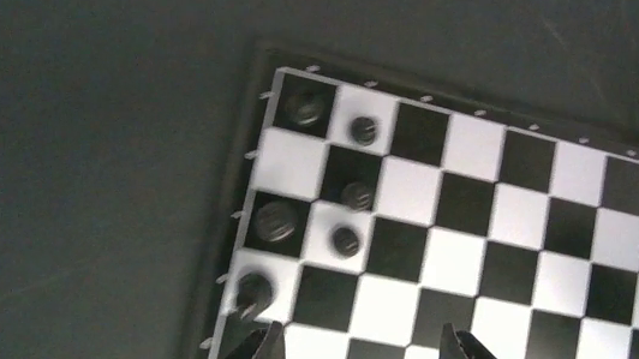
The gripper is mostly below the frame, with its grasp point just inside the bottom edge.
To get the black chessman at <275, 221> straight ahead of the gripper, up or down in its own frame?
down

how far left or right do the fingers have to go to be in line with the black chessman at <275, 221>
4.5cm left

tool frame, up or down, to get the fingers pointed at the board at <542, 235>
down

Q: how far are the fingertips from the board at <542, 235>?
roughly 19.2cm

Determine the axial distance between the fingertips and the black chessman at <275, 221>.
roughly 13.3cm

